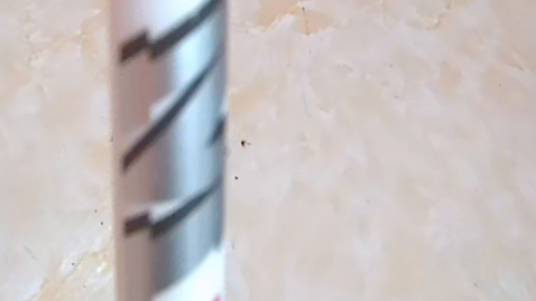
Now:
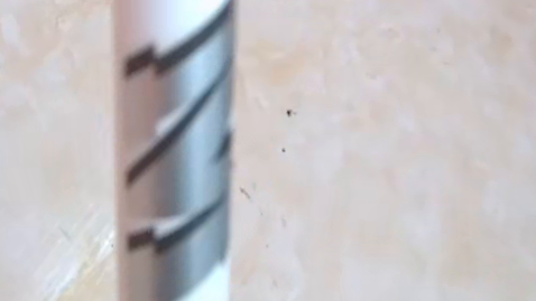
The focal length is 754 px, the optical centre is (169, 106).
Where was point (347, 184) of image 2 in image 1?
[294, 209]
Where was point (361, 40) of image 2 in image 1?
[316, 75]
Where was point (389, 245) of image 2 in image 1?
[332, 266]
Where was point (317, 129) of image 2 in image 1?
[269, 158]
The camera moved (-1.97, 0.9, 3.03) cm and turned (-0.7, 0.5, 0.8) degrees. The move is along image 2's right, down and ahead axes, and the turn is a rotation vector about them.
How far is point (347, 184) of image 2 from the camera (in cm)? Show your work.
In image 1: (294, 209)
Lens distortion: small, but non-square pixels can throw off triangulation
Depth by eye ≈ 31.9 cm
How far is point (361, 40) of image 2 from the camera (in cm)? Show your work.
In image 1: (316, 75)
Lens distortion: small
With the camera's turn undone = (316, 75) rotated by (0.7, -0.5, -0.8) degrees = (309, 64)
Disparity in x = 309 − 361 = -52 px
Pixels from centre = 309 − 169 = 140 px
Depth = (focal length × move right − pixels from centre × move ahead) ÷ disparity = (754 × (-1.97) − 140 × 3.03) ÷ (-52) = (-1485.38 − 424.2) ÷ (-52) = -1909.58 ÷ (-52) = 36.7 cm
